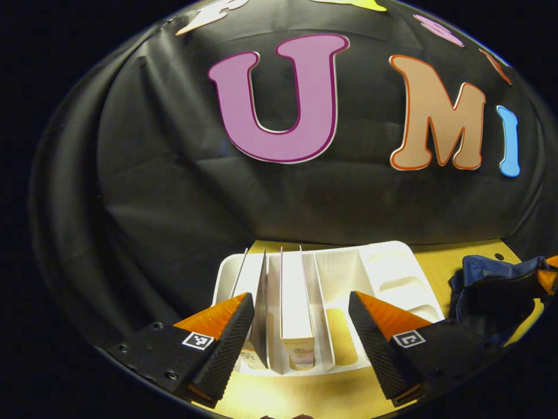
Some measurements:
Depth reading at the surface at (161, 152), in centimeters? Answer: 39.9 cm
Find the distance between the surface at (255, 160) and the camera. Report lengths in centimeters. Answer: 40.4 cm
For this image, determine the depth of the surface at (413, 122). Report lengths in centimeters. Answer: 25.0 cm
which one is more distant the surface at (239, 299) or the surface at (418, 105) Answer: the surface at (418, 105)
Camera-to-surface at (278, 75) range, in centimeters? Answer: 27.3 cm
